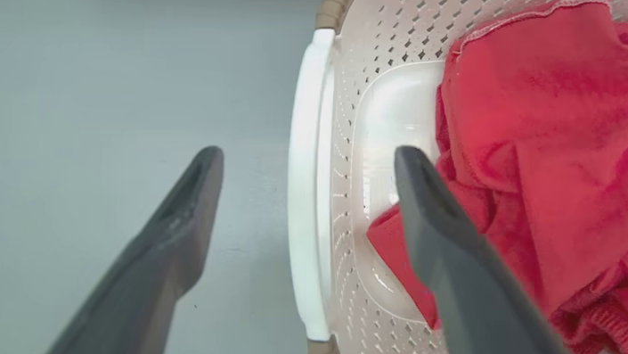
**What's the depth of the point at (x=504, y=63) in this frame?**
That's 22.9 centimeters.

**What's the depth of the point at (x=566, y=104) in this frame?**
That's 21.8 centimeters.

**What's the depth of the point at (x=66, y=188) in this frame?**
That's 29.6 centimeters.

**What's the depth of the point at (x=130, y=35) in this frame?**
That's 30.3 centimeters.

